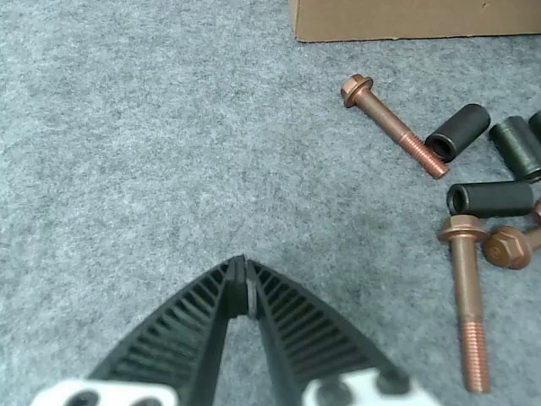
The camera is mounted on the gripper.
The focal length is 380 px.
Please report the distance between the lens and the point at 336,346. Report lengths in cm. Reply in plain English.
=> The distance from the camera to the point at 336,346 is 8.7 cm.
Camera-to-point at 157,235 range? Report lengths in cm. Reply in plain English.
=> The estimated depth of the point at 157,235 from the camera is 18.4 cm.
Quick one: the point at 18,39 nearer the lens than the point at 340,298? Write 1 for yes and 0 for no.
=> 0
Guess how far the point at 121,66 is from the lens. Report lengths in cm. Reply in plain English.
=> The camera depth at the point at 121,66 is 23.8 cm.
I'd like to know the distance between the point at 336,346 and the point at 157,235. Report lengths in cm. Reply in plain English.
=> distance from the point at 336,346 to the point at 157,235 is roughly 12.1 cm
